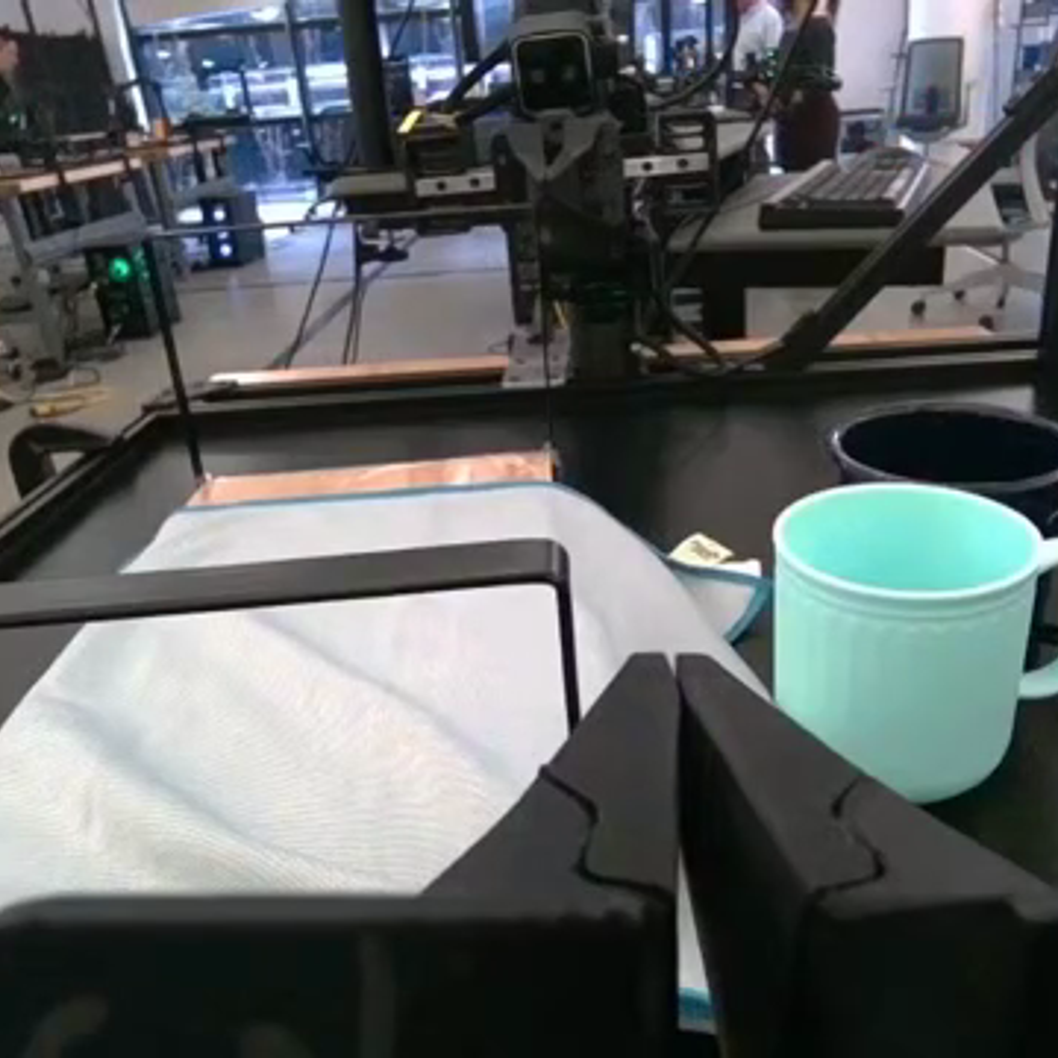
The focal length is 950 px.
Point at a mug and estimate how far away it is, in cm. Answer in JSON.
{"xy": [1000, 454], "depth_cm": 41.6}
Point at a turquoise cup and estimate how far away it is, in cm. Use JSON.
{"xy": [909, 559], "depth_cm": 34.6}
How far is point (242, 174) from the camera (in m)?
4.560
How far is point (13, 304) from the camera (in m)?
3.914
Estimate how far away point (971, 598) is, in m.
0.280
